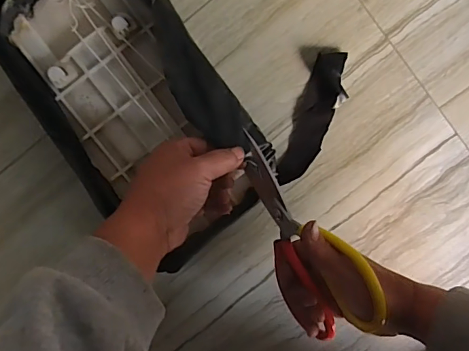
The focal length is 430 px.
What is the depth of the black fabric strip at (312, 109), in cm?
45.5
